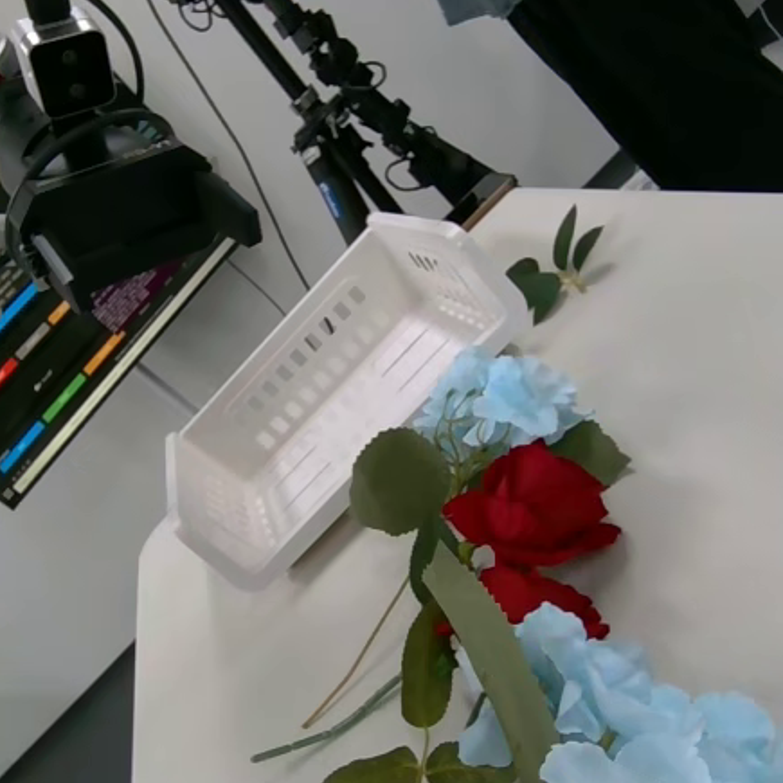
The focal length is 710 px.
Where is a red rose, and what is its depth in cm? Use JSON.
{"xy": [531, 503], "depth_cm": 39.0}
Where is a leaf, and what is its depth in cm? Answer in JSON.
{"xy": [386, 774], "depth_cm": 36.9}
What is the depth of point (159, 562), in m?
0.967
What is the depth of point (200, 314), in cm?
229.0
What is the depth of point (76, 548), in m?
2.542
